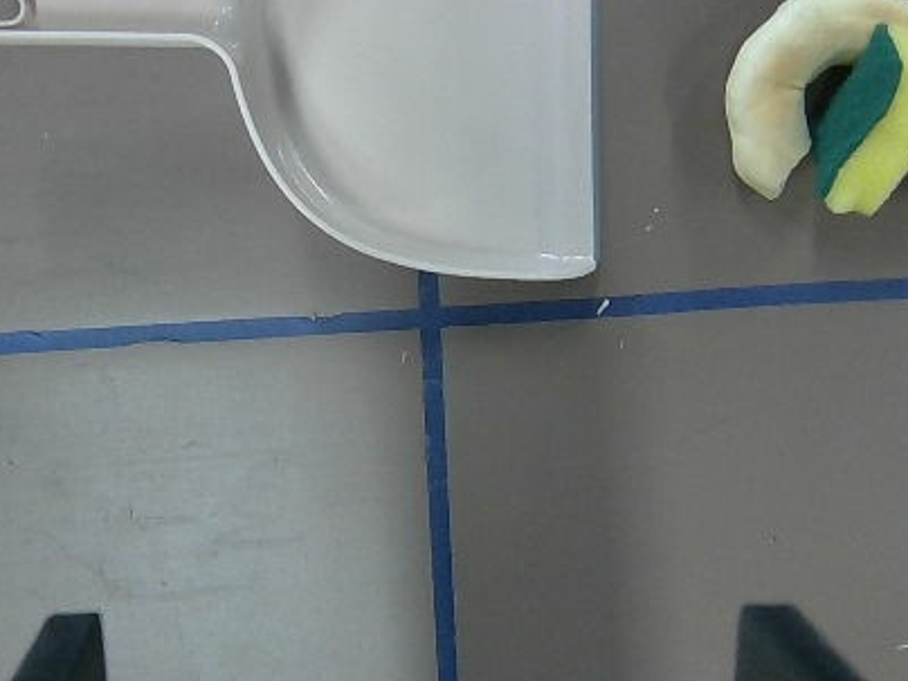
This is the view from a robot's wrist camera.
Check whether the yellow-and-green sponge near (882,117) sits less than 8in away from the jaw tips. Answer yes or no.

no

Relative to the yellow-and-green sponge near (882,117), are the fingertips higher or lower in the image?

lower

